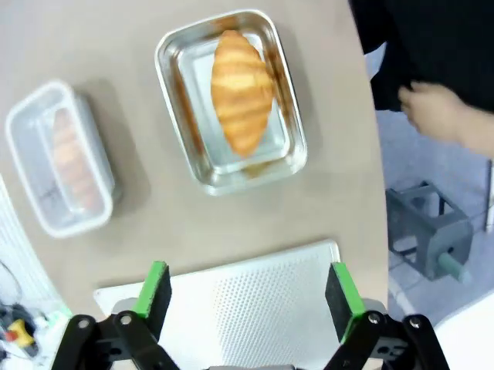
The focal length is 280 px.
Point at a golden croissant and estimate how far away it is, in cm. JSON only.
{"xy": [241, 80], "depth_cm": 27.1}
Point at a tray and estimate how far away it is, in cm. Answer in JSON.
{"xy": [184, 61], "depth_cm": 30.5}
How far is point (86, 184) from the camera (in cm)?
32.7
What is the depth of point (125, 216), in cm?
37.6
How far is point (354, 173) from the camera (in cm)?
35.6
